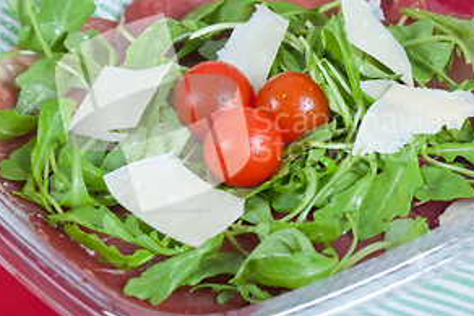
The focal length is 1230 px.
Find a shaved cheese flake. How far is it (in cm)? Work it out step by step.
Location: (174, 200)
Opposite edges: (107, 174), (231, 222)
Span in the image = √((231 - 107)² + (222 - 174)²) = 133 px
Actual span ≈ 4.5 cm
Depth = focal length · actual span / span in the image = 1230 · 4.5 / 133 = 41.6 cm
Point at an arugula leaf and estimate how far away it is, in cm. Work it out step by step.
Location: (117, 227)
Opposite edges: (51, 216), (189, 250)
Span in the image = √((189 - 51)² + (250 - 216)²) = 142 px
Actual span ≈ 4.8 cm
Depth = focal length · actual span / span in the image = 1230 · 4.8 / 142 = 41.6 cm
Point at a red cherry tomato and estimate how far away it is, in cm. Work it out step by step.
Location: (210, 94)
Opposite edges: (177, 114), (242, 73)
Span in the image = √((242 - 177)² + (114 - 73)²) = 77 px
Actual span ≈ 2.8 cm
Depth = focal length · actual span / span in the image = 1230 · 2.8 / 77 = 44.7 cm
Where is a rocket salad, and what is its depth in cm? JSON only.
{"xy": [310, 164], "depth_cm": 43.6}
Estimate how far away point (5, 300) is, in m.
0.432
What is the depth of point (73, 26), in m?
0.487
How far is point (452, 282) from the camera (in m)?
0.422
